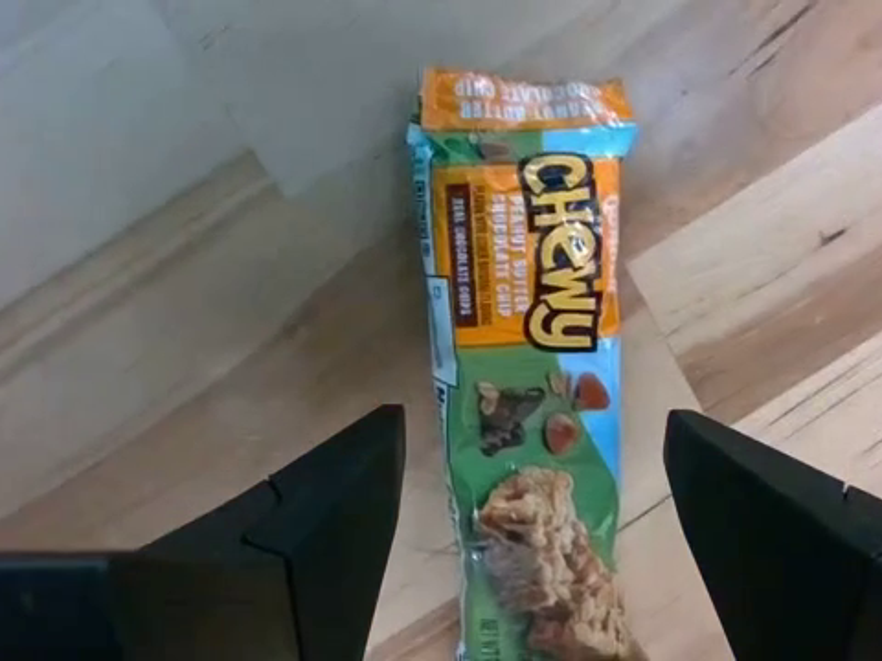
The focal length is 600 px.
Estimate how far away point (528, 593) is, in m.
0.11
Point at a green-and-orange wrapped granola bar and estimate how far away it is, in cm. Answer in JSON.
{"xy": [535, 368], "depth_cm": 10.3}
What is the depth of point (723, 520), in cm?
8.5
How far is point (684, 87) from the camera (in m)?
0.11
